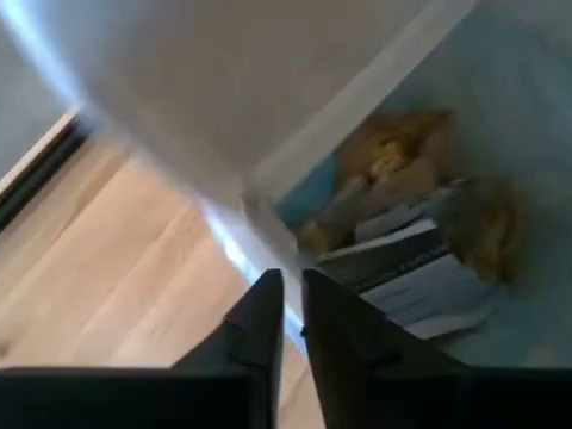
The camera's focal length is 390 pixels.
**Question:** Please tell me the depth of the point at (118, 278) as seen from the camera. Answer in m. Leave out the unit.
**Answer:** 0.410

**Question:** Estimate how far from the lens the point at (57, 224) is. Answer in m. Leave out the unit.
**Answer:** 0.412

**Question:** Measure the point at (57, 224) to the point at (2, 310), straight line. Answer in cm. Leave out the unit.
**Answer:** 10.5

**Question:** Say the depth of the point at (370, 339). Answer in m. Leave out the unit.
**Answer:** 0.067

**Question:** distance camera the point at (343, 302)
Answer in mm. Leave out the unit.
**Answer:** 83

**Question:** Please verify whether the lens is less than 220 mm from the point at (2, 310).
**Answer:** no

